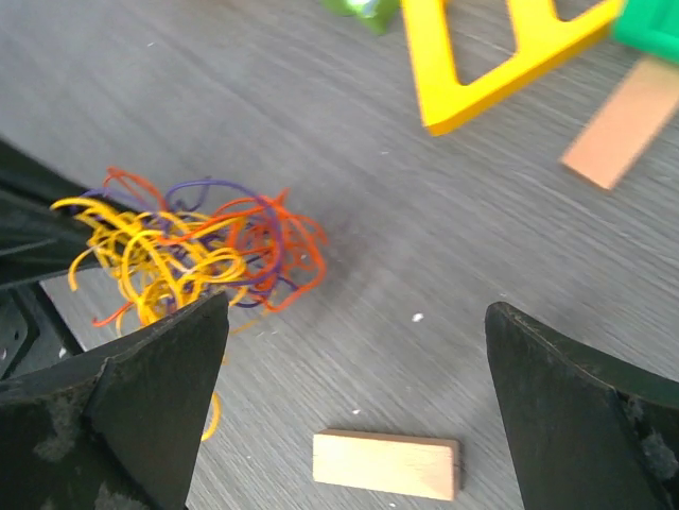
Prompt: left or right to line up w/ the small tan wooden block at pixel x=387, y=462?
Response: Right

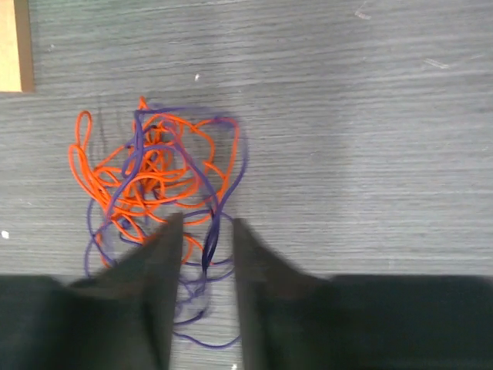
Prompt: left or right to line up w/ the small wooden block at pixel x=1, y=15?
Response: Left

